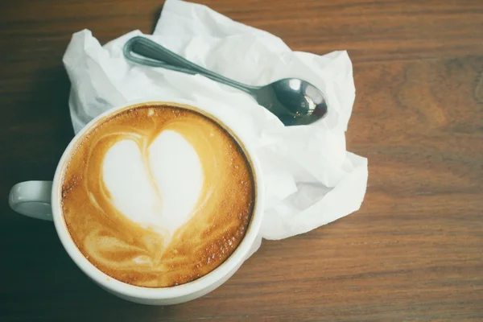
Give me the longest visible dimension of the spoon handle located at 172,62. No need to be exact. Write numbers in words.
eighty-four millimetres
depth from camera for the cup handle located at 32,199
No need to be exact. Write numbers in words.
three hundred seventy-eight millimetres
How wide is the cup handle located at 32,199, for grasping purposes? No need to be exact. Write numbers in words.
twenty-three millimetres
